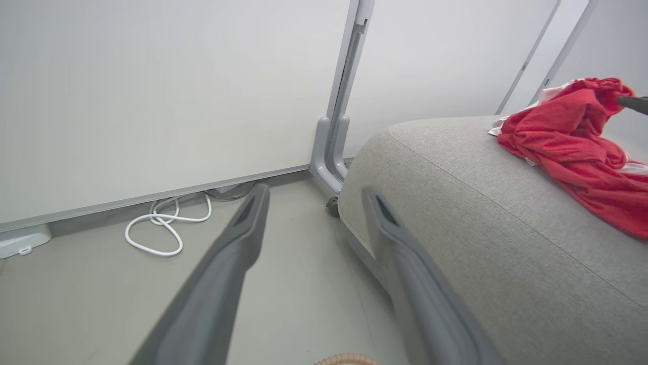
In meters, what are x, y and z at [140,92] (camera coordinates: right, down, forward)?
(-0.343, -0.154, 0.454)

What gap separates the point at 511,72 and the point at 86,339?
175.3 cm

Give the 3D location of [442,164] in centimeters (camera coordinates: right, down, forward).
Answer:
(18.4, -1.6, 38.3)

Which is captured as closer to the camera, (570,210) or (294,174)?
(570,210)

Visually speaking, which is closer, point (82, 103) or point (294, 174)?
point (82, 103)

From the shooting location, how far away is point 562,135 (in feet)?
1.094

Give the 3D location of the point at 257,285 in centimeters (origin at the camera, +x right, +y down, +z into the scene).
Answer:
(-14.2, 23.6, 52.6)

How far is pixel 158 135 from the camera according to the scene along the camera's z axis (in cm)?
51.2

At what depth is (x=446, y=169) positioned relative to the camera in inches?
14.78

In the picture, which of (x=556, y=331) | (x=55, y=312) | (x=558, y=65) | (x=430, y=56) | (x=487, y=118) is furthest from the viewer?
(x=558, y=65)

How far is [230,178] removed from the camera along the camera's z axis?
67.3 centimetres

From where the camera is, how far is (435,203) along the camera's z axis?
1.201 feet

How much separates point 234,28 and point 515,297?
0.623 m

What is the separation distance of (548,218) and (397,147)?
0.229m

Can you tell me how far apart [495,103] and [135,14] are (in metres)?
1.548

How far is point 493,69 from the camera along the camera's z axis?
1099 millimetres

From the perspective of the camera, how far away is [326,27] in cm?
58.3

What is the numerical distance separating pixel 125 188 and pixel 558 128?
800 millimetres

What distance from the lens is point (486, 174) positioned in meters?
0.352

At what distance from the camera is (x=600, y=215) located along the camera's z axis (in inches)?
11.19

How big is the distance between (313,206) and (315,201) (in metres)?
0.026

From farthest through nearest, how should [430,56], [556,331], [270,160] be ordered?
[430,56]
[270,160]
[556,331]

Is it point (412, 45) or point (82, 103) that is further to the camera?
point (412, 45)
